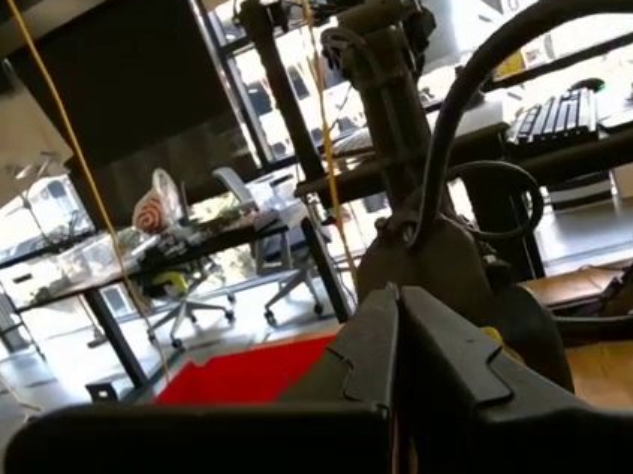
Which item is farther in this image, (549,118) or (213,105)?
(213,105)

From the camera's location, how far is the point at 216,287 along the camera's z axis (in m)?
3.636

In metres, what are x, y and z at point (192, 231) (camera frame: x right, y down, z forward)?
(-0.615, -0.030, 2.439)

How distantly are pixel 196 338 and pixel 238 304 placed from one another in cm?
41.5

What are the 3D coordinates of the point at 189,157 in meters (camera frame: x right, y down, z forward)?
(-0.930, -0.583, 3.593)

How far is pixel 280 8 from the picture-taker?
3.487 ft

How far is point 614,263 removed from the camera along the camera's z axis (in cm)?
65.7

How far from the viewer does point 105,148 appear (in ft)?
11.851

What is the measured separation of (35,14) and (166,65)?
94.1 cm

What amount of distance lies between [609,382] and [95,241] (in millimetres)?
2742

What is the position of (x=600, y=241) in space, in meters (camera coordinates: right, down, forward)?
(1.517, 0.024, 2.501)

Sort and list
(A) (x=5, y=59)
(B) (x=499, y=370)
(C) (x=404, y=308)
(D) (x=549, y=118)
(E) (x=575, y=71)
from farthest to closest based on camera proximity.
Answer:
1. (A) (x=5, y=59)
2. (E) (x=575, y=71)
3. (D) (x=549, y=118)
4. (C) (x=404, y=308)
5. (B) (x=499, y=370)

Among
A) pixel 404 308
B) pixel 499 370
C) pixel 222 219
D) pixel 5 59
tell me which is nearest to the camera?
pixel 499 370

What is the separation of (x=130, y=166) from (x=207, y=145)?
23.34 inches

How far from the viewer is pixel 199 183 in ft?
11.876

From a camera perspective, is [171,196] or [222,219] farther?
[171,196]

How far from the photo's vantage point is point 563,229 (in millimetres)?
2832

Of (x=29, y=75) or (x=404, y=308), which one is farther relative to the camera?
(x=29, y=75)

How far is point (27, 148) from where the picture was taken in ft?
12.027

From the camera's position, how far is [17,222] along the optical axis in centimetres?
372.2

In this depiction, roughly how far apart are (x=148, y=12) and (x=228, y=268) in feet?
6.150

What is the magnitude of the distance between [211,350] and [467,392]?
10.610 ft

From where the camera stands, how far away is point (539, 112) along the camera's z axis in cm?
108.7
